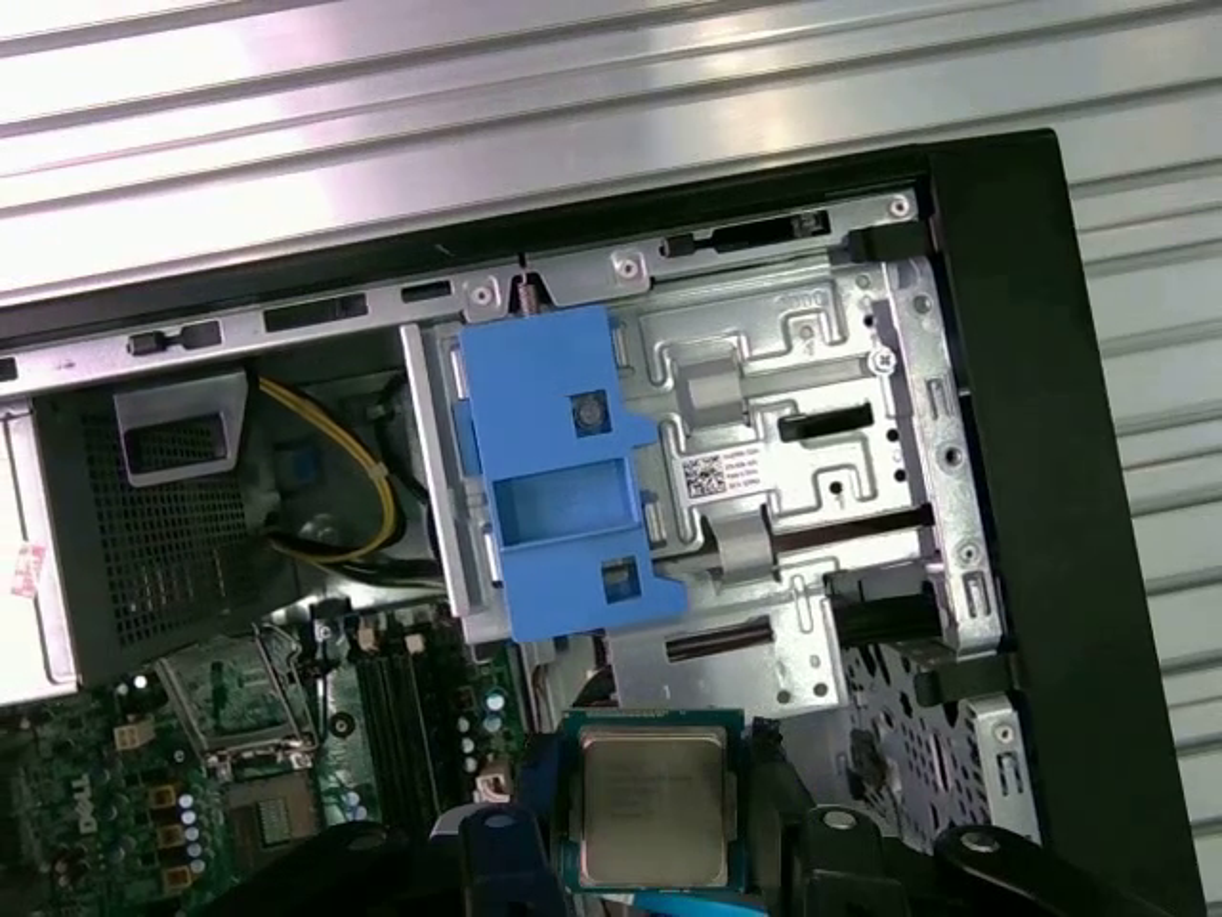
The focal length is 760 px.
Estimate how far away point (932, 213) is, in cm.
19.5
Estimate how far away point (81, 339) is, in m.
0.193
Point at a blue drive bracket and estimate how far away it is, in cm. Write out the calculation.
Location: (558, 438)
Opposite edges: (536, 316), (592, 630)
Apparent size = sqrt((592 - 536)^2 + (630 - 316)^2) = 319 px
Real size: about 8.1 cm
Depth = focal length * real size / apparent size = 760 * 8.1 / 319 = 19.3 cm
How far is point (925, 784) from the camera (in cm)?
27.0
